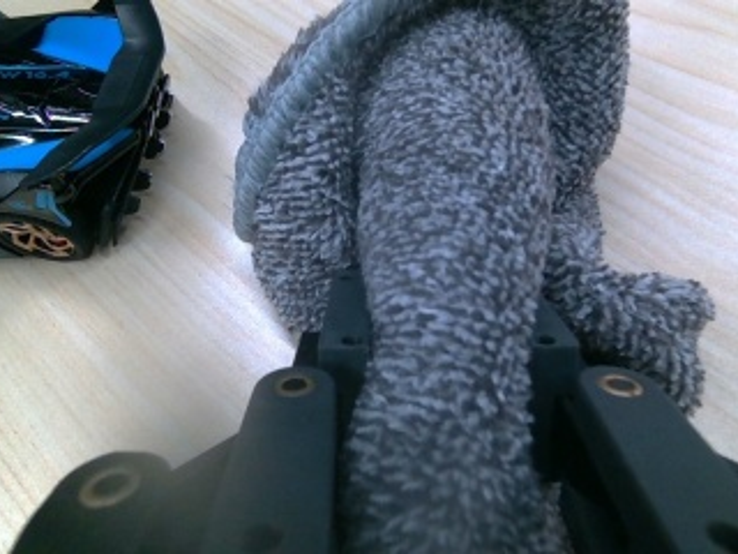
The straight-line distance between the surface at [125, 372] and the grey terry cloth at [457, 208] is 8.9 cm.
The real-world distance between the surface at [610, 197] and the surface at [14, 151] is approximately 13.6 cm.
The distance separating the surface at [543, 38] and the surface at [561, 98] is roughly 1.1 cm.
Between the surface at [437, 47] and the surface at [125, 372], the one that comes first in depth is the surface at [437, 47].
The grey terry cloth at [457, 208] appears at a camera distance of 7.5 cm.
When the surface at [432, 368] and the surface at [543, 38] are compared by camera distance, the farther is the surface at [543, 38].
The front-to-back separation from the surface at [14, 151] back to the surface at [610, 197] is 3.0 cm.
